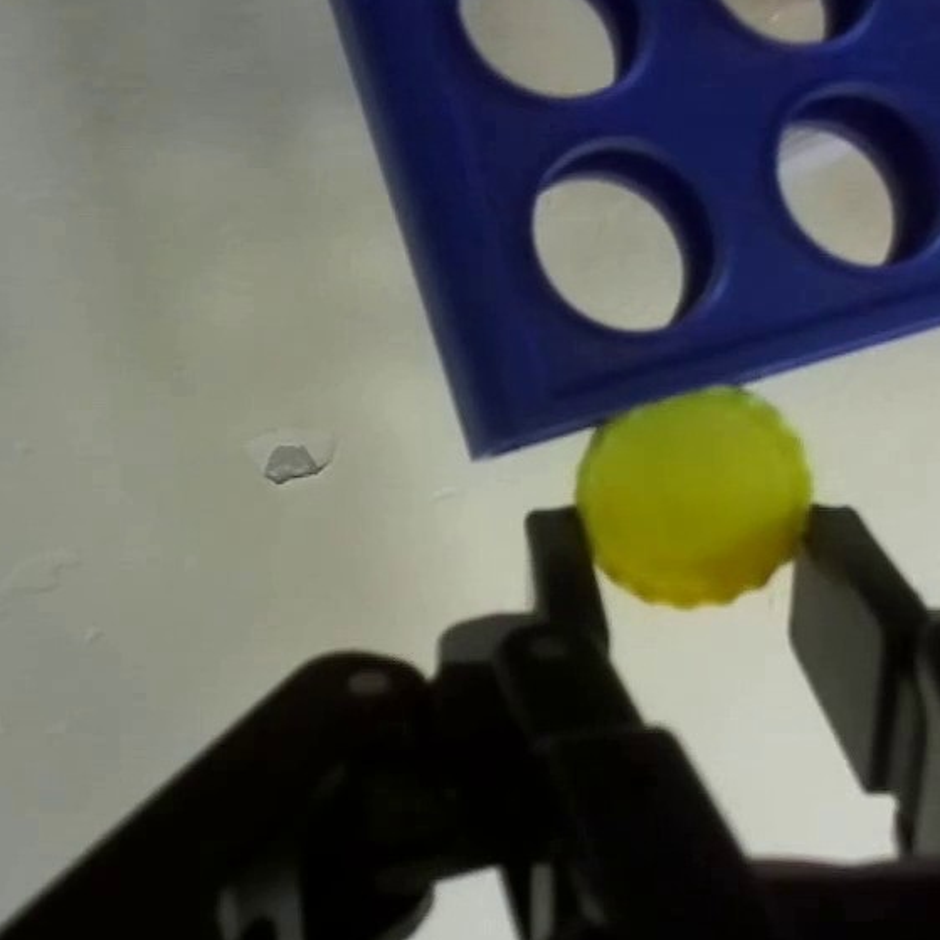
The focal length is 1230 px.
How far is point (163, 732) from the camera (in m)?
0.281
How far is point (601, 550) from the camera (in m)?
0.161
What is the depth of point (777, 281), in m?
0.157
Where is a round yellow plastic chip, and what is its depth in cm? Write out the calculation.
Location: (690, 485)
Endpoints: (664, 401), (730, 599)
Size in the image = √((730 - 664)² + (599 - 401)²) = 209 px
Physical size ≈ 2.8 cm
Depth = focal length · physical size / size in the image = 1230 · 2.8 / 209 = 16.5 cm
